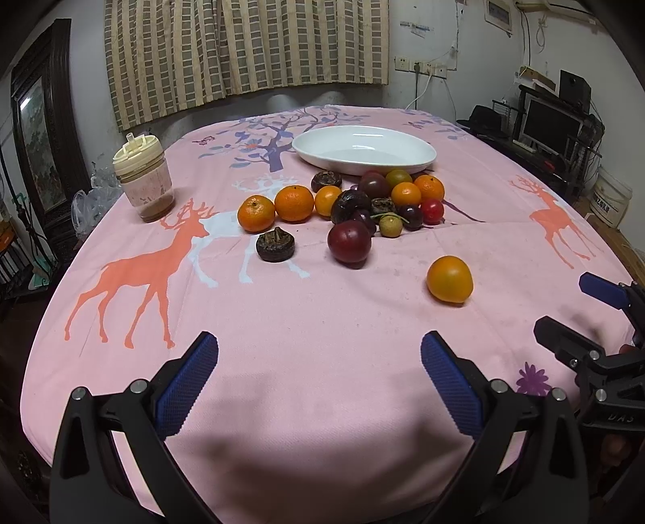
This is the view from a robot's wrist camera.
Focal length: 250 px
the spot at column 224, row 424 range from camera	13 cm
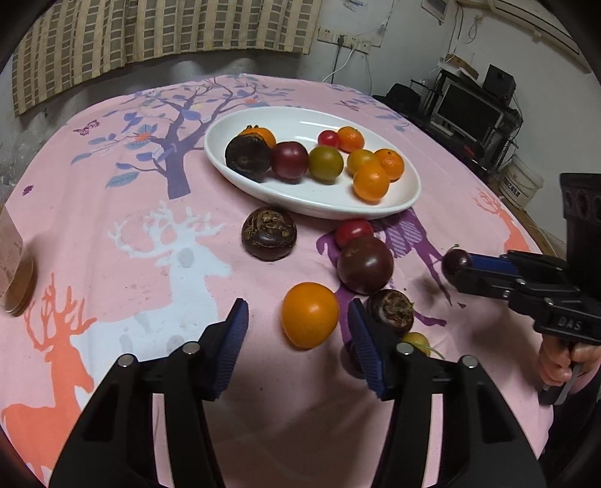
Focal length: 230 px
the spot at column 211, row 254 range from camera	17 cm
